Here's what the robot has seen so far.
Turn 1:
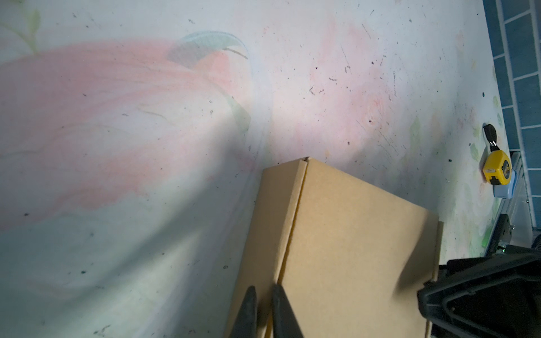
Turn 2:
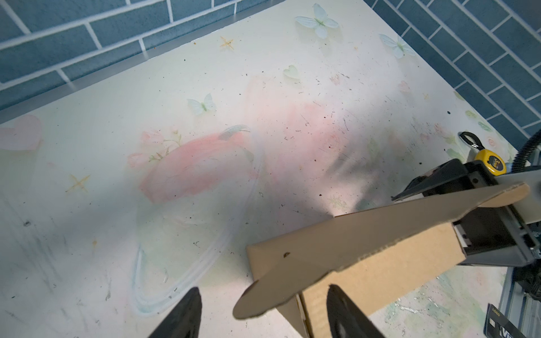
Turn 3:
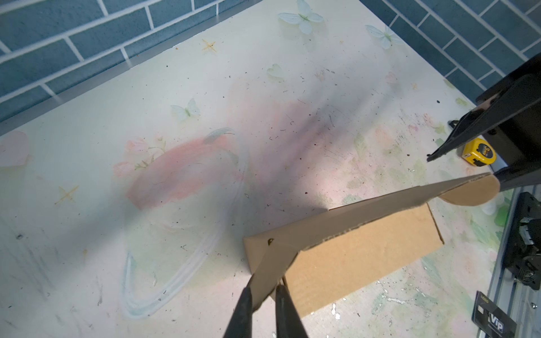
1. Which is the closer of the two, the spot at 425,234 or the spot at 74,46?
the spot at 425,234
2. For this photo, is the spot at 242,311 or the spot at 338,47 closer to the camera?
the spot at 242,311
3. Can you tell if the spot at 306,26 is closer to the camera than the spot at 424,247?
no
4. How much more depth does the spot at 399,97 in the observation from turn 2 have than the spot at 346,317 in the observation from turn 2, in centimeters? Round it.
38 cm
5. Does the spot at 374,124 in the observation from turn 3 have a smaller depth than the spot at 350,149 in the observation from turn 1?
no
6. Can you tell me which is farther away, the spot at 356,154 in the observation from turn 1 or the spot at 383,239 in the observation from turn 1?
the spot at 356,154 in the observation from turn 1
